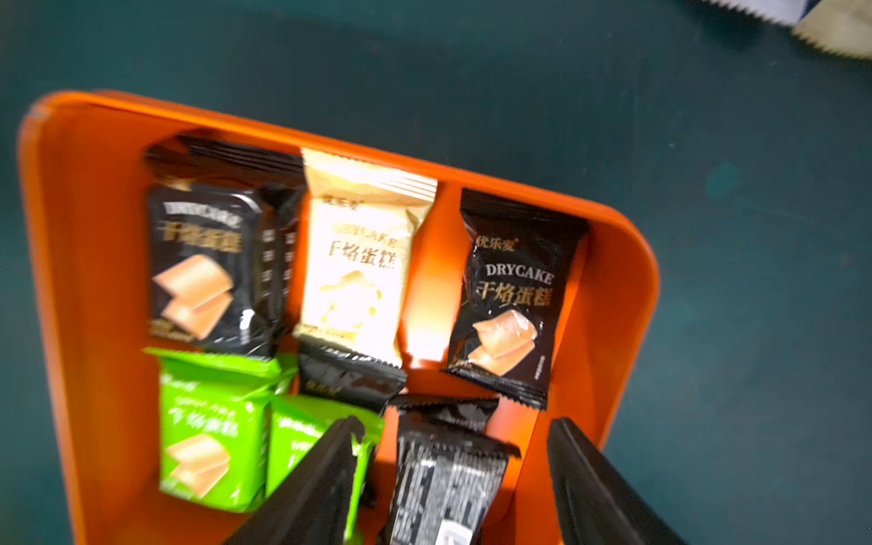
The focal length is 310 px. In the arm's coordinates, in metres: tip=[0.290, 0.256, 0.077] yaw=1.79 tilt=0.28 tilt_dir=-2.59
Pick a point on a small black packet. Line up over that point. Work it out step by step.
Small black packet: pixel (461, 411)
Going straight down, the gripper lands at: (450, 364)
Offset right in the image ~ 0.005 m
Offset up in the image ~ -0.023 m
Image right, in the arm's axes = (cos(yaw), sin(yaw)) = (cos(1.79), sin(1.79)) = (-0.217, 0.976)
Image up, in the arm's axes = (-sin(yaw), cos(yaw)) = (-0.976, -0.217)
Move = offset right * image right + offset up * image up = 0.005 * (-0.217, 0.976) + (-0.023) * (-0.976, -0.217) = (0.021, 0.010) m
New position = tip + move = (0.290, 0.256) + (0.021, 0.010) = (0.311, 0.266) m
Length of the move = sqrt(0.021**2 + 0.010**2) = 0.023 m
Lined up already (within 0.02 m)? 0.023 >= 0.02, so no
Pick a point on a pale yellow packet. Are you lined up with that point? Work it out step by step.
Pale yellow packet: pixel (370, 201)
Going straight down, the gripper lands at: (450, 364)
Offset right in the image ~ -0.035 m
Offset up in the image ~ 0.068 m
Image right, in the arm's axes = (cos(yaw), sin(yaw)) = (cos(1.79), sin(1.79)) = (-0.217, 0.976)
Image up, in the arm's axes = (-sin(yaw), cos(yaw)) = (-0.976, -0.217)
Move = offset right * image right + offset up * image up = -0.035 * (-0.217, 0.976) + 0.068 * (-0.976, -0.217) = (-0.059, -0.049) m
New position = tip + move = (0.290, 0.256) + (-0.059, -0.049) = (0.231, 0.207) m
Length of the move = sqrt((-0.059)**2 + (-0.049)**2) = 0.077 m
Lined up (within 0.02 m)? 0.077 >= 0.02, so no
